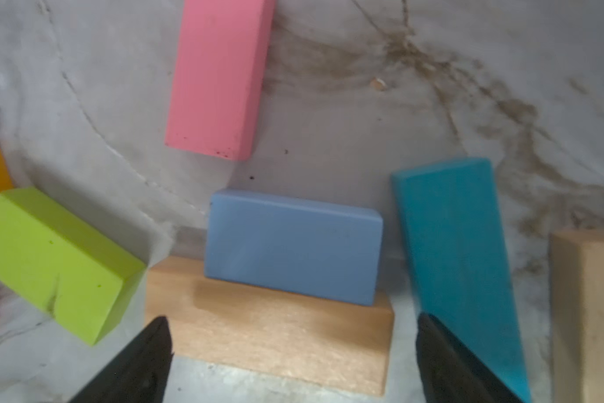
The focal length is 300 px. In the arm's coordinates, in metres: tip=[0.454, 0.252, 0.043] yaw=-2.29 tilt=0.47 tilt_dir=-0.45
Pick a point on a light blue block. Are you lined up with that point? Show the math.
Light blue block: at (293, 246)
Where the gripper would land: (300, 319)
Gap right in the image ≈ -0.003 m
Gap up in the image ≈ 0.024 m
Image right, in the arm's axes = (cos(yaw), sin(yaw)) = (cos(-2.29), sin(-2.29)) = (-0.659, -0.752)
Image up, in the arm's axes = (-sin(yaw), cos(yaw)) = (0.752, -0.659)
Move = gap right · image right + gap up · image up = -0.003 · (-0.659, -0.752) + 0.024 · (0.752, -0.659) = (0.020, -0.014) m
Goal = tip + move = (0.454, 0.252) + (0.020, -0.014) = (0.474, 0.238) m
Distance to move = √(0.020² + (-0.014)²) = 0.024 m
Lined up (within 0.02 m)? 0.024 ≥ 0.02, so no
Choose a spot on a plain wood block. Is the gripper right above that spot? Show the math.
Plain wood block: at (267, 335)
Where the gripper would land: (300, 319)
Gap right in the image ≈ -0.012 m
Gap up in the image ≈ -0.006 m
Image right, in the arm's axes = (cos(yaw), sin(yaw)) = (cos(-2.29), sin(-2.29)) = (-0.659, -0.752)
Image up, in the arm's axes = (-sin(yaw), cos(yaw)) = (0.752, -0.659)
Move = gap right · image right + gap up · image up = -0.012 · (-0.659, -0.752) + (-0.006) · (0.752, -0.659) = (0.003, 0.013) m
Goal = tip + move = (0.454, 0.252) + (0.003, 0.013) = (0.457, 0.265) m
Distance to move = √(0.003² + 0.013²) = 0.013 m
Lined up (within 0.02 m)? 0.013 < 0.02, so yes
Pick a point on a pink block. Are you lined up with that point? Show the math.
Pink block: at (221, 60)
Where the gripper would land: (300, 319)
Gap right in the image ≈ -0.028 m
Gap up in the image ≈ 0.083 m
Image right, in the arm's axes = (cos(yaw), sin(yaw)) = (cos(-2.29), sin(-2.29)) = (-0.659, -0.752)
Image up, in the arm's axes = (-sin(yaw), cos(yaw)) = (0.752, -0.659)
Move = gap right · image right + gap up · image up = -0.028 · (-0.659, -0.752) + 0.083 · (0.752, -0.659) = (0.081, -0.034) m
Goal = tip + move = (0.454, 0.252) + (0.081, -0.034) = (0.535, 0.218) m
Distance to move = √(0.081² + (-0.034)²) = 0.088 m
Lined up (within 0.02 m)? 0.088 ≥ 0.02, so no
